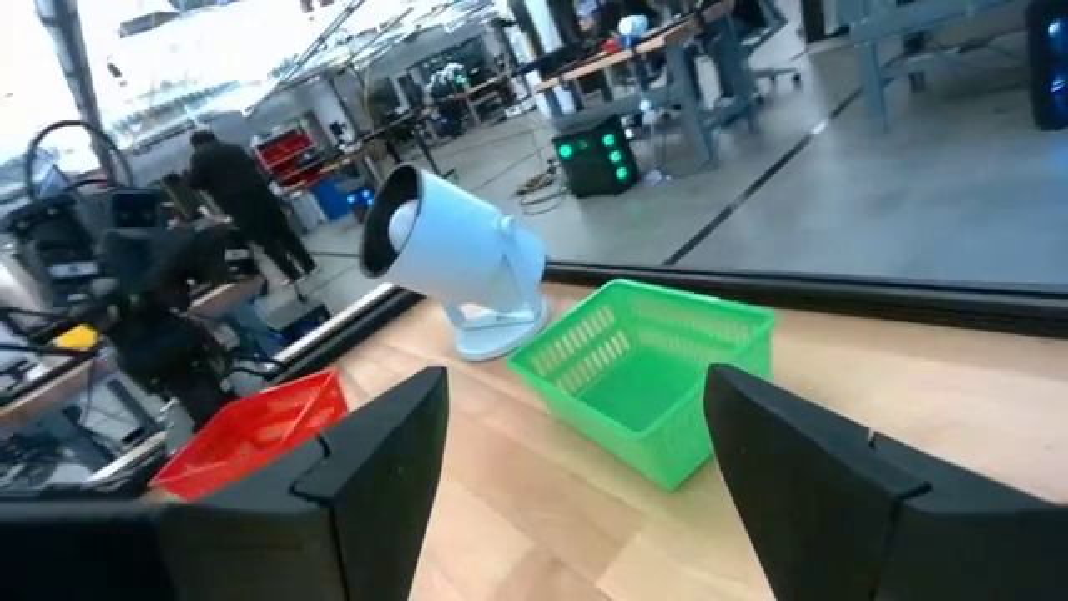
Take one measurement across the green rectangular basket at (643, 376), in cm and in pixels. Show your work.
Real span ≈ 11.6 cm
Edges: (587, 436), (697, 294)
Span in the image = √((697 - 587)² + (436 - 294)²) = 180 px
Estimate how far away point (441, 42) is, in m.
4.868
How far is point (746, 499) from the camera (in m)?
0.089
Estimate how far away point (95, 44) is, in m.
3.883
